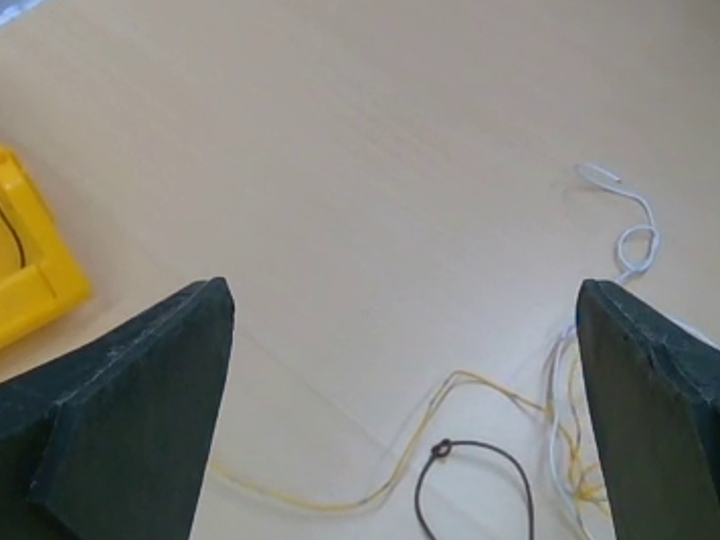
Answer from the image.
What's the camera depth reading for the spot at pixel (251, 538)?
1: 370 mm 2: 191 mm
1
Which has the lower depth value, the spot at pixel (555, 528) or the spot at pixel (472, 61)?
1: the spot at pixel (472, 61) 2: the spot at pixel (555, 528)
2
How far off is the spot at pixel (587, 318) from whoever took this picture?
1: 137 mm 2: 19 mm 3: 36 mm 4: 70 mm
1
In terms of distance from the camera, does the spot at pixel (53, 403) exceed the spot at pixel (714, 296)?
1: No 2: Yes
1
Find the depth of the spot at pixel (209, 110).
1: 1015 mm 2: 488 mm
2
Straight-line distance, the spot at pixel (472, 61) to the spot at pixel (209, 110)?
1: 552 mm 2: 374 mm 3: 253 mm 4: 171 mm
4
